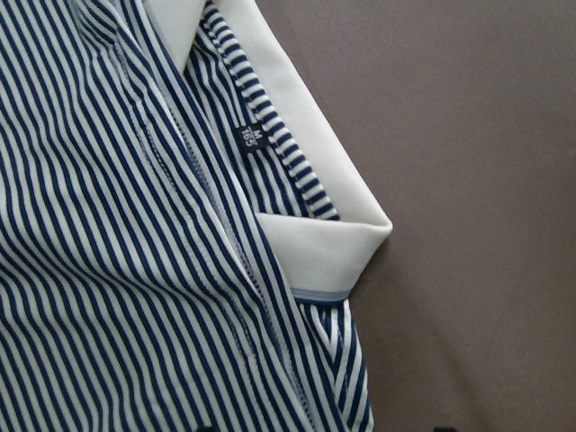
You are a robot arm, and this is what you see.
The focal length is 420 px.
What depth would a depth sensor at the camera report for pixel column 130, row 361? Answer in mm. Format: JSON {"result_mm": 201}
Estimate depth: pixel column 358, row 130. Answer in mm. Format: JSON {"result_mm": 214}
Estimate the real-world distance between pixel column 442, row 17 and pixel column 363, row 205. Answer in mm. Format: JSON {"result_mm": 111}
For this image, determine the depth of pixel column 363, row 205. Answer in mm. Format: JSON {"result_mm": 201}
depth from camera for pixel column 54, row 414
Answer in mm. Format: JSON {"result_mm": 201}
